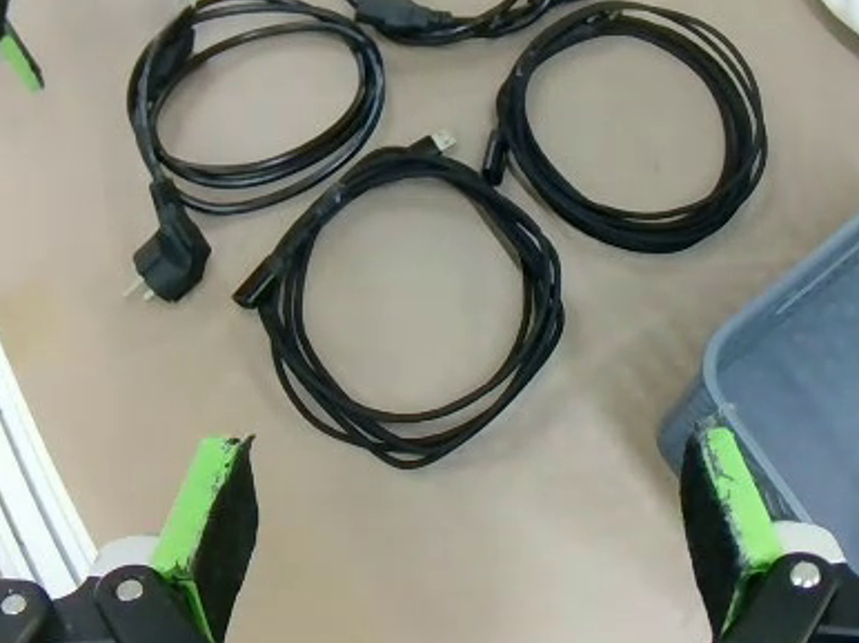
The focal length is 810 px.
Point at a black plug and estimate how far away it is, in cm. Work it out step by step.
Pixel: (172, 261)
Edge pixels: (161, 297), (184, 206)
Span in pixels = √((184 - 161)² + (297 - 206)²) = 94 px
Physical span ≈ 5.2 cm
Distance = focal length × physical span / span in pixels = 810 × 5.2 / 94 = 44.8 cm
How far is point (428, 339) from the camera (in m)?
0.435
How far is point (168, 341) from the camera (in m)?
0.431
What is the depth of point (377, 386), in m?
0.423
